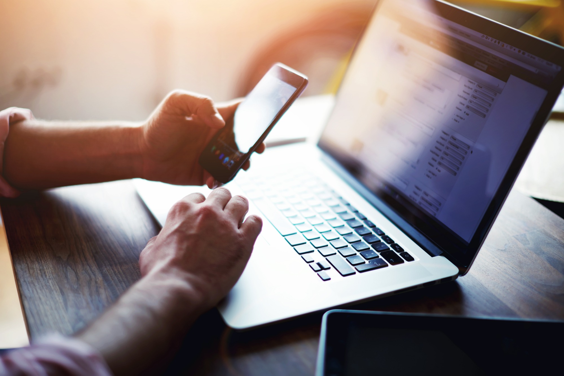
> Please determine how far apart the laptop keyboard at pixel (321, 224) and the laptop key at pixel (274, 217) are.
around 1.9 inches
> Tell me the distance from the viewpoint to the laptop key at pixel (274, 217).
around 21.0 inches
